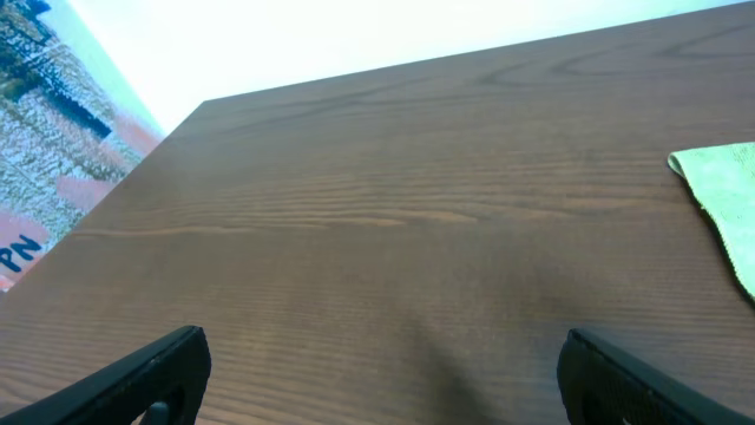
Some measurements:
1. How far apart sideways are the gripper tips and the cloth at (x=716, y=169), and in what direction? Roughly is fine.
right: 25 centimetres
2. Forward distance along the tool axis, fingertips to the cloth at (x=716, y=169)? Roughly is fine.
20 centimetres
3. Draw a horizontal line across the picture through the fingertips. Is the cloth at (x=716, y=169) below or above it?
above
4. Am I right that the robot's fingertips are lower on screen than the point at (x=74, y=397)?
no
